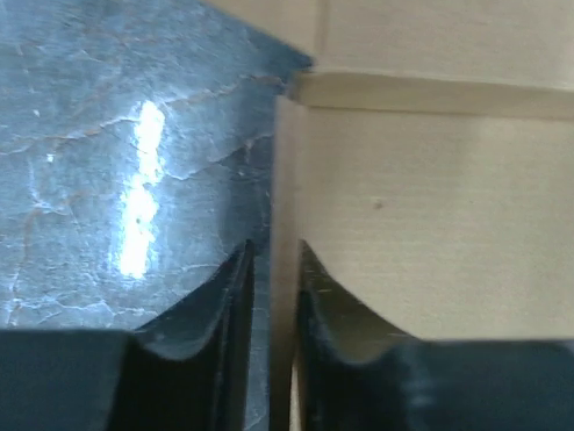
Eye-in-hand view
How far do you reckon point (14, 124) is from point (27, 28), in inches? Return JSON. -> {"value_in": 1.2}
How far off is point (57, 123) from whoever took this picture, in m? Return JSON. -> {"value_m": 0.140}
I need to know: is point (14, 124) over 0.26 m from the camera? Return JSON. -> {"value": false}
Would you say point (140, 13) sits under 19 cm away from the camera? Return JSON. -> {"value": true}
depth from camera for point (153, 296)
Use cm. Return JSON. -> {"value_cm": 15.6}
